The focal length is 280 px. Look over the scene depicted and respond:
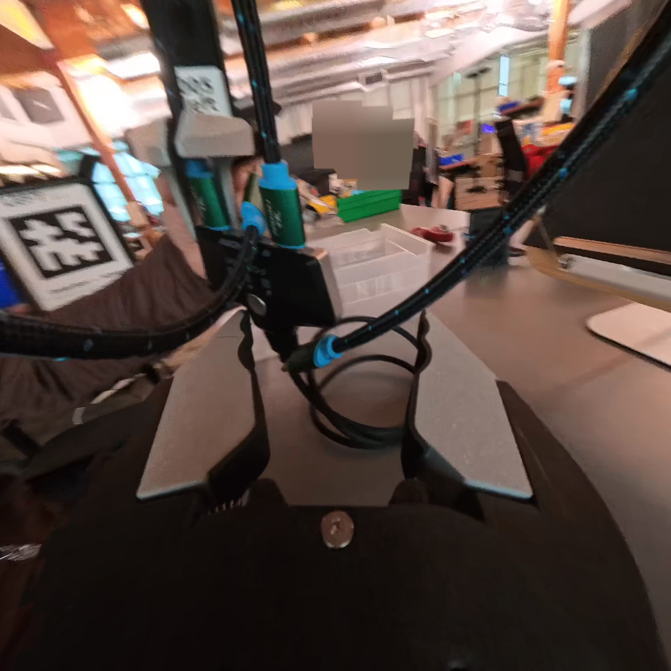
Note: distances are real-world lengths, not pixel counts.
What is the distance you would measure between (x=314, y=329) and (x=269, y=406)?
15.7cm

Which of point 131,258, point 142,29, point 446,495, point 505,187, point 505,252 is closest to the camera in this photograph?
point 446,495

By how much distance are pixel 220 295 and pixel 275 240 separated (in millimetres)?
37

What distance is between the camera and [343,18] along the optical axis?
12.032 ft

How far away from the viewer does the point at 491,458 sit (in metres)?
0.066

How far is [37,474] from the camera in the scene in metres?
0.399

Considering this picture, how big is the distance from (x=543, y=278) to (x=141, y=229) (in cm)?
548.2

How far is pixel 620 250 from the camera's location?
0.217 metres

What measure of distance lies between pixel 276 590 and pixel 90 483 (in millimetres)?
560

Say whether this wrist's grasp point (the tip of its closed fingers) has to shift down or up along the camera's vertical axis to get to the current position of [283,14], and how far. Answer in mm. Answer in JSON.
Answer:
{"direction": "up", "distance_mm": 3873}

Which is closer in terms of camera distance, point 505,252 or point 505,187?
point 505,252

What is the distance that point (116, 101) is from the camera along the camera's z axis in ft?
15.497

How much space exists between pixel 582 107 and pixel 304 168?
5046 mm

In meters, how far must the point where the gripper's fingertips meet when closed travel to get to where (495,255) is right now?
0.462

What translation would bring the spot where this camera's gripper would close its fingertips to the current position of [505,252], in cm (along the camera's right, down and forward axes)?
(29.5, -12.9, 33.5)

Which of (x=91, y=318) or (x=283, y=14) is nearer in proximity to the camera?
(x=91, y=318)

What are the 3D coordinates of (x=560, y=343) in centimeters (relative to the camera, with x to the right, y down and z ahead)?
(23.8, 0.8, 29.8)

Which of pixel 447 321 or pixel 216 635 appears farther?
pixel 447 321

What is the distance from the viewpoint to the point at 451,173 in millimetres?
4149

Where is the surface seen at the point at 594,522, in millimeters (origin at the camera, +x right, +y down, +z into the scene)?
(50, 36, 55)

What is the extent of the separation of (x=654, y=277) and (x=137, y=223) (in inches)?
218.16

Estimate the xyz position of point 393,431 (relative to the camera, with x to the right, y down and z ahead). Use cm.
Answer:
(5.0, 8.2, 24.1)

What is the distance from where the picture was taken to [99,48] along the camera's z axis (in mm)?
3211

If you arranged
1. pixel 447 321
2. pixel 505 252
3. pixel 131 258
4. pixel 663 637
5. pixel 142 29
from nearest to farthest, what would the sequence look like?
pixel 663 637 → pixel 447 321 → pixel 505 252 → pixel 131 258 → pixel 142 29

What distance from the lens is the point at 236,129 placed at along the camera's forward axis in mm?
136

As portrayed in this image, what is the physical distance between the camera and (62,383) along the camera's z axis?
1.049 ft

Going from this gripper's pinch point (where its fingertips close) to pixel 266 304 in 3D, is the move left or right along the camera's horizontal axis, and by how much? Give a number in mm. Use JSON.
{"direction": "left", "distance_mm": 37}
